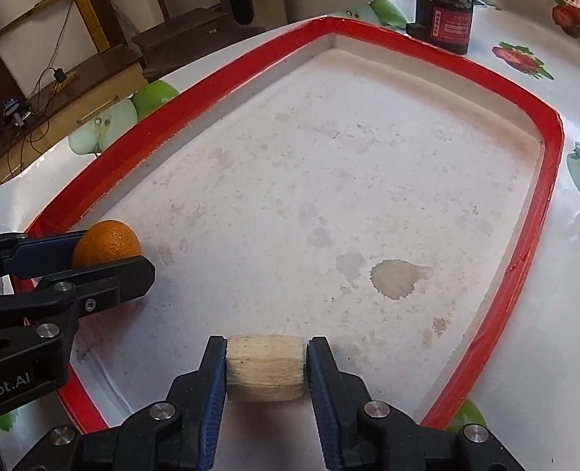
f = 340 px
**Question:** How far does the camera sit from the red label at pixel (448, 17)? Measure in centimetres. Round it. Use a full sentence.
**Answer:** The distance from the camera to the red label at pixel (448, 17) is 24 cm.

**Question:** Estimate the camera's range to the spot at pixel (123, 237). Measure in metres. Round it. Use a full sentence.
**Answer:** The spot at pixel (123, 237) sits 0.14 m from the camera.

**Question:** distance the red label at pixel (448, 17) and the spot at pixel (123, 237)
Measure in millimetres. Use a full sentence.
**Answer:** In the real scene, the red label at pixel (448, 17) and the spot at pixel (123, 237) are separated by 317 mm, point to point.

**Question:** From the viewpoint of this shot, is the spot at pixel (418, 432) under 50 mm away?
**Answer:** No

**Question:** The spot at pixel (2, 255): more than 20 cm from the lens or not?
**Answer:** No

